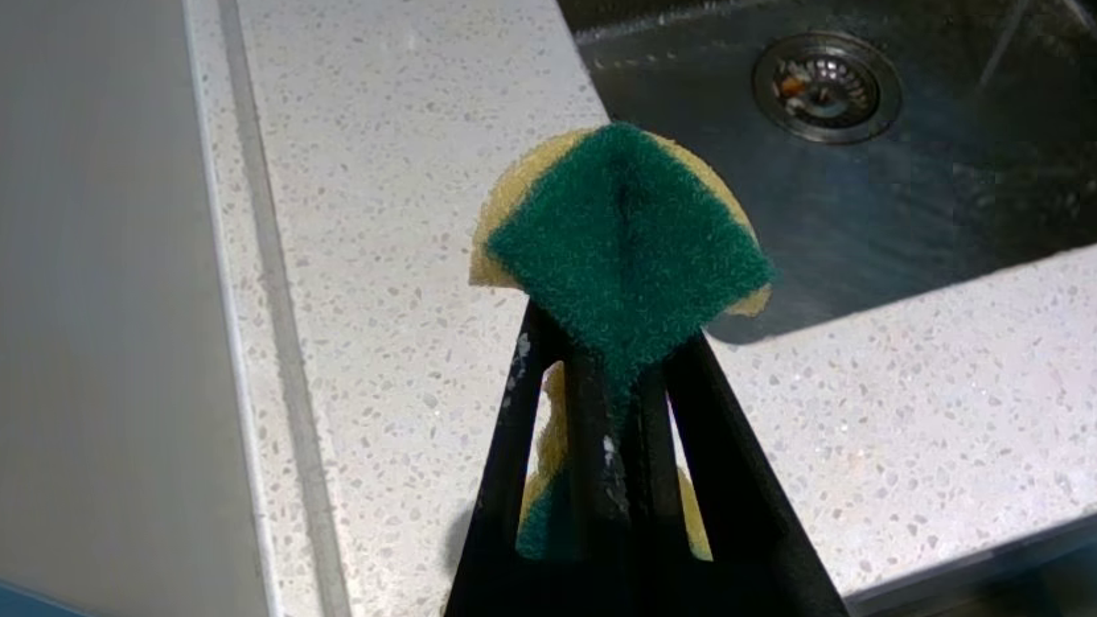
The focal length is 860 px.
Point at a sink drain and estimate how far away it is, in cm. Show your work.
Pixel: (826, 85)
Edges: (754, 88), (899, 88)
Apparent size = 899 − 754 = 145 px
Physical size ≈ 11.7 cm
Depth = focal length × physical size ÷ apparent size = 860 × 11.7 ÷ 145 = 69.4 cm
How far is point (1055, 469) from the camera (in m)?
0.31
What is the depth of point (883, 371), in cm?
33.7
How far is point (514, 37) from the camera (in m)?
0.43
